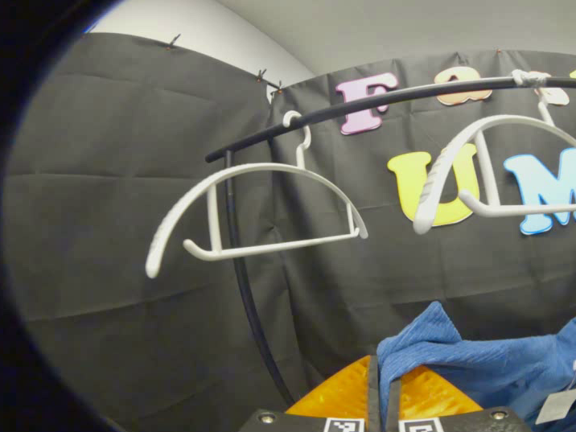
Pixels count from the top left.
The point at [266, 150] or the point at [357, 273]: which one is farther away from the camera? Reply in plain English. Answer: Of the two, the point at [266, 150] and the point at [357, 273], the farther is the point at [266, 150].
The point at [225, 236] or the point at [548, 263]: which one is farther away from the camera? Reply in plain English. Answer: Of the two, the point at [225, 236] and the point at [548, 263], the farther is the point at [225, 236].
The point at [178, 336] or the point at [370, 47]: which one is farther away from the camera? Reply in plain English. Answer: Of the two, the point at [178, 336] and the point at [370, 47], the farther is the point at [370, 47].
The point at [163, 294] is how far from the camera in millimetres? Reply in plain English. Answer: The camera sees the point at [163, 294] at a depth of 742 millimetres.
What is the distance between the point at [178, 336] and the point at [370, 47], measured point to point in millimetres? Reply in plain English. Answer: The distance separating the point at [178, 336] and the point at [370, 47] is roughly 3127 millimetres.
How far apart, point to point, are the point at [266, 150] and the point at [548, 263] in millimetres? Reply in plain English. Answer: The distance separating the point at [266, 150] and the point at [548, 263] is roughly 1346 millimetres.
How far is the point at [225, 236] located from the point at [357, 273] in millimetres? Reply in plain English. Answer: Measured in 3D, the distance from the point at [225, 236] to the point at [357, 273] is 531 millimetres.
